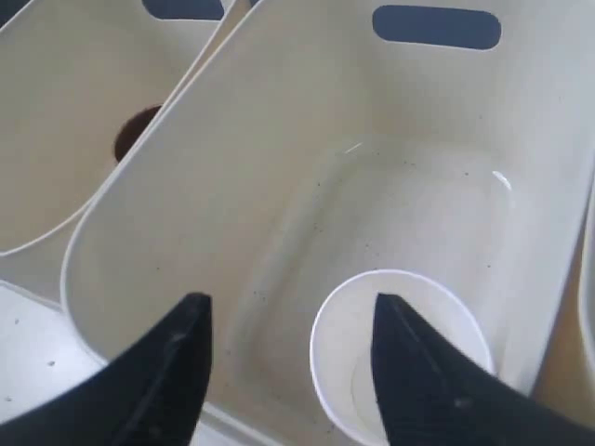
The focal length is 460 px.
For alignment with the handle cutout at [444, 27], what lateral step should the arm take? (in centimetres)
Approximately 8.9 centimetres to the right.
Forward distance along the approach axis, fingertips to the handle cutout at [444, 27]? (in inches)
7.2 inches from the fingertips.
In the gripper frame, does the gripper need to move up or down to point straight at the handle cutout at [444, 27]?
It's up in the gripper's frame.
